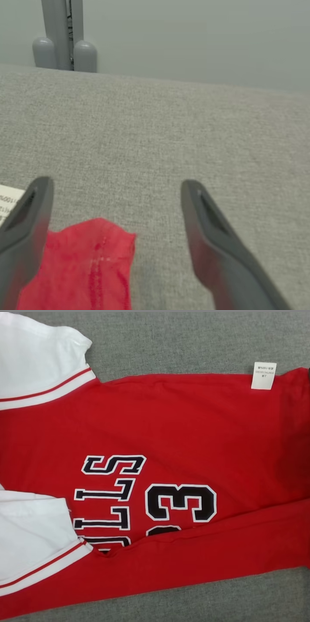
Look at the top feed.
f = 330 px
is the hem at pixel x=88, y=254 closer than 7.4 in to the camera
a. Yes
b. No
a.
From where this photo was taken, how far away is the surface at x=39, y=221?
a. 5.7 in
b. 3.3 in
b.
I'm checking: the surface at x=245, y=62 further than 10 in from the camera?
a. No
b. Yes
b.
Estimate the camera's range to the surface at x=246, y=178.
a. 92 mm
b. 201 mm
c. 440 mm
b.
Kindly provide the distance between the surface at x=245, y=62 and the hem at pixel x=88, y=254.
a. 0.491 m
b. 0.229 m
a.
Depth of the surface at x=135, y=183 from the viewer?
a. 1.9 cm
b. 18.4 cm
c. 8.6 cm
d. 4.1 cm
b.
